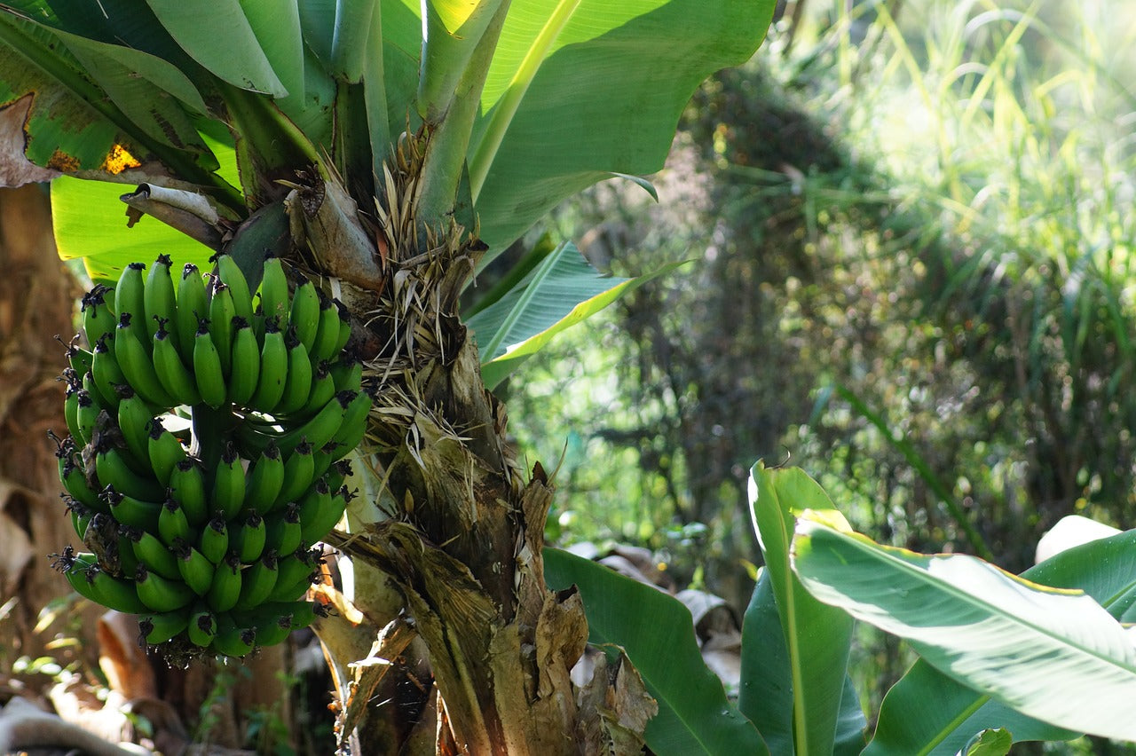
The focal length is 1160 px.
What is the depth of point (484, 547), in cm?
158.0
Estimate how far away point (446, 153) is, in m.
1.595
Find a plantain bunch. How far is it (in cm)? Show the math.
Location: (207, 453)
Endpoints: (190, 654), (224, 255)
Apparent size = sqrt((224 - 190)^2 + (654 - 255)^2) = 400 px
Actual size: about 46.7 cm
Depth = focal length * actual size / apparent size = 1160 * 46.7 / 400 = 135.4 cm
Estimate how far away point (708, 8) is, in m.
1.774
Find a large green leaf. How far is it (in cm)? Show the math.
Location: (658, 659)
Endpoints: (554, 548), (749, 755)
Apparent size = sqrt((749 - 554)^2 + (755 - 548)^2) = 284 px
Actual size: about 45.0 cm
Depth = focal length * actual size / apparent size = 1160 * 45.0 / 284 = 183.8 cm
